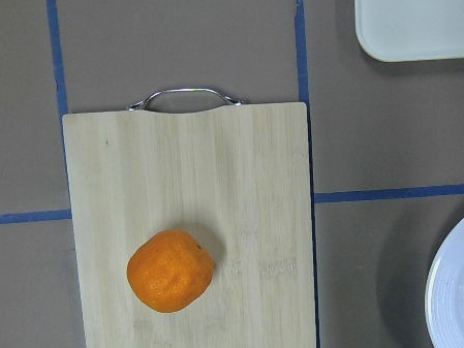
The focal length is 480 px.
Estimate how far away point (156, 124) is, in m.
0.46
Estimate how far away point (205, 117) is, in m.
0.46
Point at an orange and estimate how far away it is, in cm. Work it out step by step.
Position in the image: (171, 269)
Edges: (141, 298), (198, 245)
Span in the image = sqrt((198 - 141)^2 + (298 - 245)^2) = 78 px
Physical span ≈ 6.9 cm
Depth = focal length * physical span / span in the image = 480 * 6.9 / 78 = 42.5 cm
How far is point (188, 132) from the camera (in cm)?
46.3
